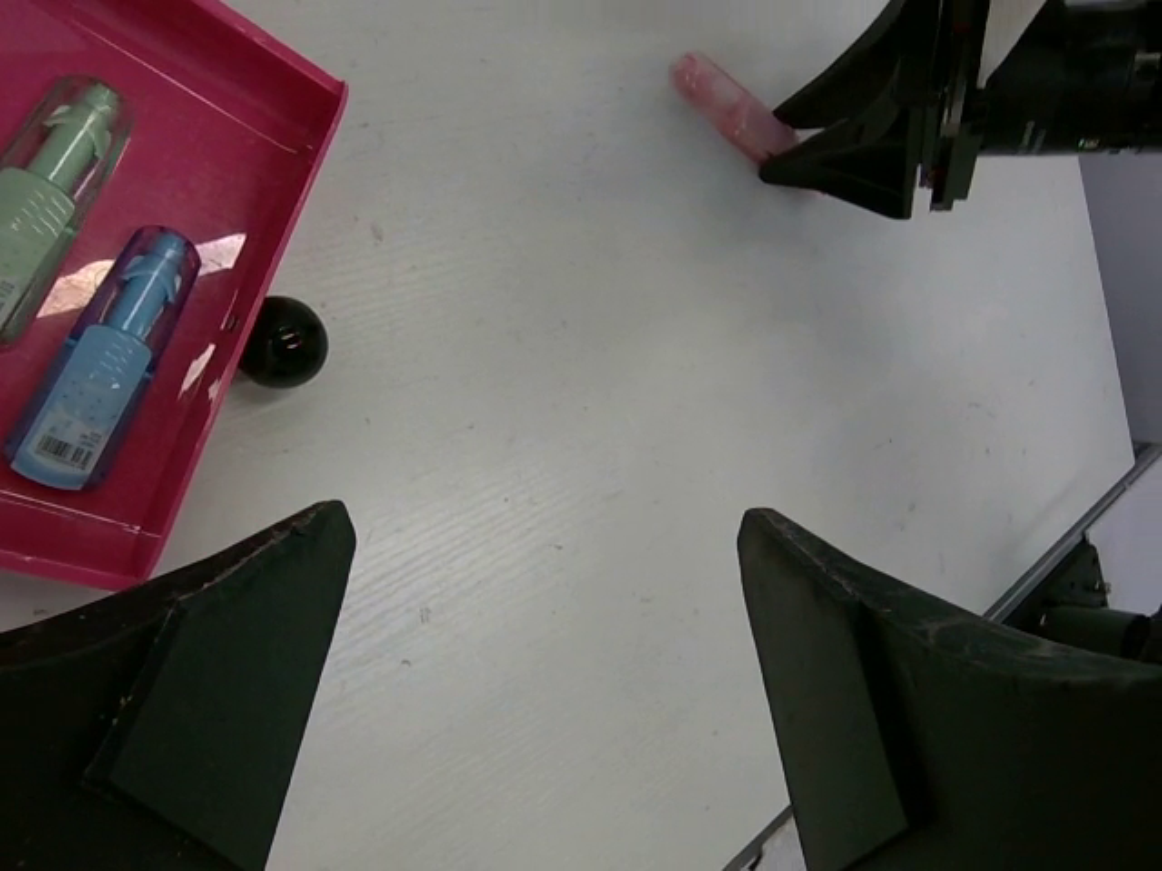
- Using depth, how far is the blue highlighter at (66, 440) from the glossy knob at (284, 354) (meters)? Answer in JSON.
- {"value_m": 0.065}
- The blue highlighter at (66, 440) — real length (meters)? Answer in JSON.
- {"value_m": 0.084}
- How far away from the viewer does the blue highlighter at (66, 440) sit (meters)? Answer in JSON.
- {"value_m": 0.202}
- Which has the larger depth value, the pink highlighter at (736, 113) or the glossy knob at (284, 354)? Answer in JSON.
- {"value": "pink highlighter"}
